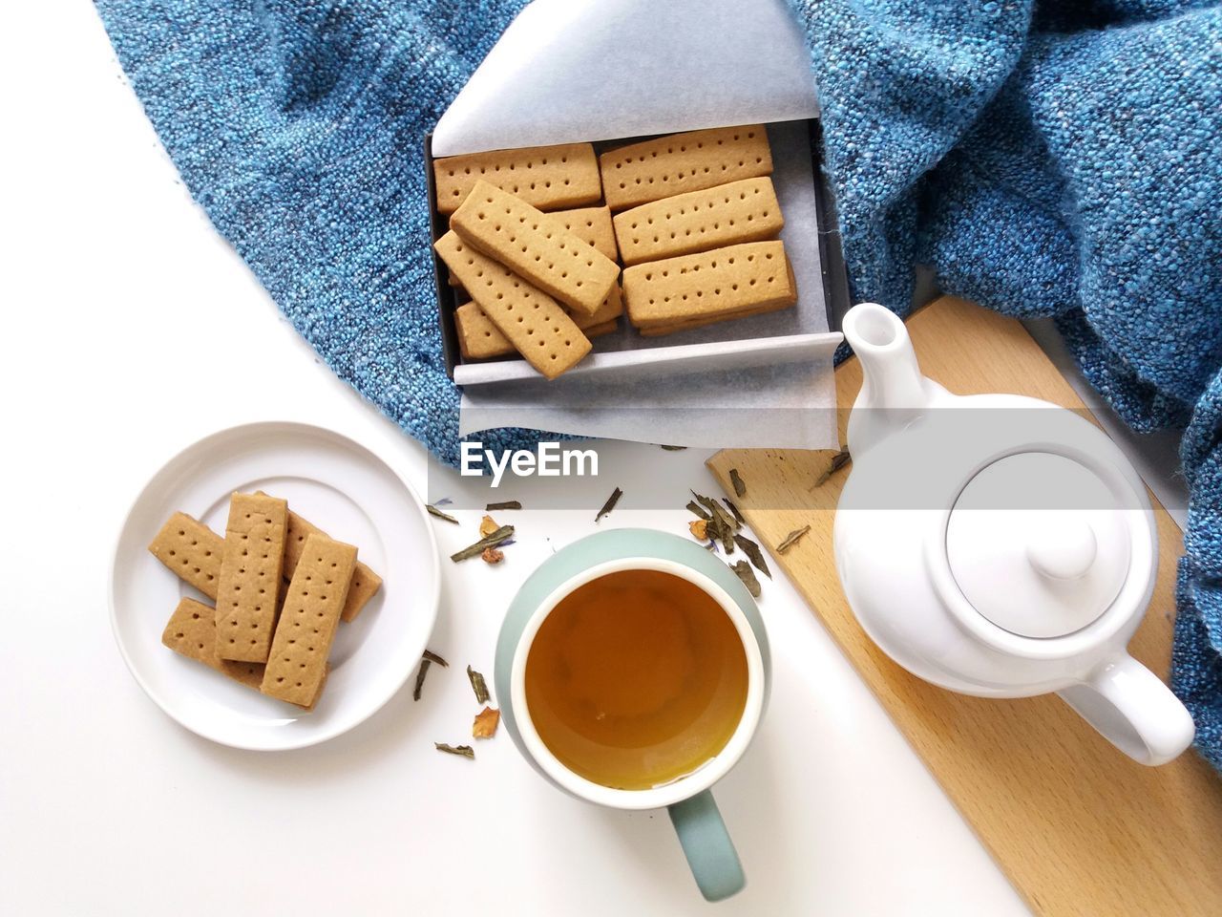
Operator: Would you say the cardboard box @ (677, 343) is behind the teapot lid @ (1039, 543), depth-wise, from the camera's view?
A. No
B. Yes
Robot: B
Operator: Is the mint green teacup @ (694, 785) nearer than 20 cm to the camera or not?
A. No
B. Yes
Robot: A
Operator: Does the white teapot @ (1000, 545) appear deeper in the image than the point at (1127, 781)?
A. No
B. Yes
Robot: A
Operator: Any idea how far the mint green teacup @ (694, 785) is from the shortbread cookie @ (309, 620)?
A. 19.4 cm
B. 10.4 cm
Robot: A
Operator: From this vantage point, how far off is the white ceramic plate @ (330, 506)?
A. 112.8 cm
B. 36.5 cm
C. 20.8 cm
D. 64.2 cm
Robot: D
